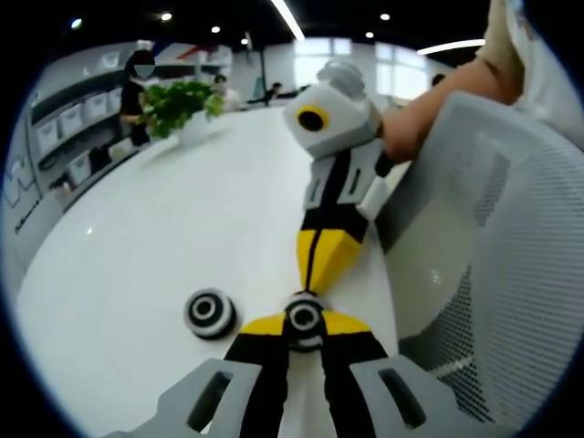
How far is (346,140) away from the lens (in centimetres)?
15.7

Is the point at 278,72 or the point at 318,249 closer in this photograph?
the point at 318,249

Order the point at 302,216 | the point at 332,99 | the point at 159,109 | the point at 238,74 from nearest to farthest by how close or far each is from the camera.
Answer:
the point at 332,99
the point at 302,216
the point at 159,109
the point at 238,74

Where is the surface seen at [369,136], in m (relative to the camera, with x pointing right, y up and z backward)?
(0.059, 0.075, -0.146)

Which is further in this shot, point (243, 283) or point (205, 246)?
point (205, 246)

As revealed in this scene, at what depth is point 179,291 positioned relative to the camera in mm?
160

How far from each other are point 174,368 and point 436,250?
258 millimetres

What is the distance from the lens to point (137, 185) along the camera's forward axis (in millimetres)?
398

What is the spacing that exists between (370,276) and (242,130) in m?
0.792

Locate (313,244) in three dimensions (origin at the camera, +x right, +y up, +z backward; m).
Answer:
(0.010, -0.015, -0.149)

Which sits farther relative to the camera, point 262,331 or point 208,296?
point 208,296

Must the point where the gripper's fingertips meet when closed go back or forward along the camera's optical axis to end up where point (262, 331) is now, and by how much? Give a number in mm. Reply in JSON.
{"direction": "back", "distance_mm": 29}

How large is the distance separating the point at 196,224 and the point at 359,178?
8.53 inches

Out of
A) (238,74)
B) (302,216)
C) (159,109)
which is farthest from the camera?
(238,74)

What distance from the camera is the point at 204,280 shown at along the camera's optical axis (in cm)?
17.1

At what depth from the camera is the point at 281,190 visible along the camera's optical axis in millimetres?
296

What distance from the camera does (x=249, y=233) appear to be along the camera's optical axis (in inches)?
8.80

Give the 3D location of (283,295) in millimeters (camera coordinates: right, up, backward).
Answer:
(-14, -61, -159)

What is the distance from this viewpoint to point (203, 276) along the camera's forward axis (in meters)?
0.176

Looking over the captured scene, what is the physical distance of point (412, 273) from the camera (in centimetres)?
17.6

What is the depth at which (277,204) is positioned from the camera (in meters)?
0.265

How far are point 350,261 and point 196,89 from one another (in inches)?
29.92

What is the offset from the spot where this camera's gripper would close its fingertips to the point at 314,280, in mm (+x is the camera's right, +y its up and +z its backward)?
(7, 18, -19)

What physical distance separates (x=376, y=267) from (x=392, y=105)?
17.367 feet

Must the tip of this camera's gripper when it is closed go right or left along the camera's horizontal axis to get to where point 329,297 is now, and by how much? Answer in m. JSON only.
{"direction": "right", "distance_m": 0.022}

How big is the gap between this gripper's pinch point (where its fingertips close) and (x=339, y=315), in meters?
0.024

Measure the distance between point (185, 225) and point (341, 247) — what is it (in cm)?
21.9
